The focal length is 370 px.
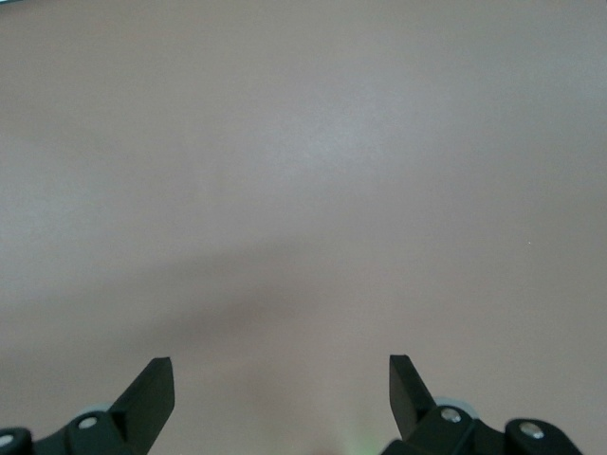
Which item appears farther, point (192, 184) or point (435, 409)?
point (192, 184)

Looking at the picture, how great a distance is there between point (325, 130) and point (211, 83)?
214 mm

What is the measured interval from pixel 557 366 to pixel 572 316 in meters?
0.10

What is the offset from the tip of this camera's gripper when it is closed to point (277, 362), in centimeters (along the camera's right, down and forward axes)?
(-4.0, 17.7, 48.6)

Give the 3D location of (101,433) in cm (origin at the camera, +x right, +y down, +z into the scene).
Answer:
(-5.5, 5.5, 9.8)

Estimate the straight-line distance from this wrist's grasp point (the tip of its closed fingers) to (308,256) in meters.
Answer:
0.48

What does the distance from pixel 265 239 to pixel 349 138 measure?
228mm

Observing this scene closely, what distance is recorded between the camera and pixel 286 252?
2.117 ft

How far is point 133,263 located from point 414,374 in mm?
615

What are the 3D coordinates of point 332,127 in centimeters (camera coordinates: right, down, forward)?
(4.6, -17.5, 63.2)

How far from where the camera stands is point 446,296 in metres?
0.65

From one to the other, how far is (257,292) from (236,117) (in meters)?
0.31

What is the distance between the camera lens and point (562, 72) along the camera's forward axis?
64.8 cm

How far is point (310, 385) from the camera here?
65.0 centimetres

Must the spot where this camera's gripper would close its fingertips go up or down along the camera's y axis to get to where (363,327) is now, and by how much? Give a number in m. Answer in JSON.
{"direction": "down", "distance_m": 0.115}

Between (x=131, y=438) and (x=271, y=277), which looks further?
(x=271, y=277)

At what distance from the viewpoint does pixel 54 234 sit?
2.086 ft

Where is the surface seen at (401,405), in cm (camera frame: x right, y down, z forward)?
(3.4, 6.3, 13.0)

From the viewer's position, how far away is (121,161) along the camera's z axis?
24.88 inches

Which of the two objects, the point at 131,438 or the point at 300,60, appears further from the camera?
the point at 300,60

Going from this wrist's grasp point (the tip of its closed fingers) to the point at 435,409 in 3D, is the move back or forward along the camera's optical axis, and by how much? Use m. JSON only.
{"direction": "back", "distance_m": 0.053}

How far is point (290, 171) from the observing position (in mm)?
636

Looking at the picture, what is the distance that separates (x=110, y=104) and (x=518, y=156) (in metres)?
0.72

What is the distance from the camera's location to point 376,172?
637mm

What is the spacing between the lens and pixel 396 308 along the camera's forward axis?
25.49 inches
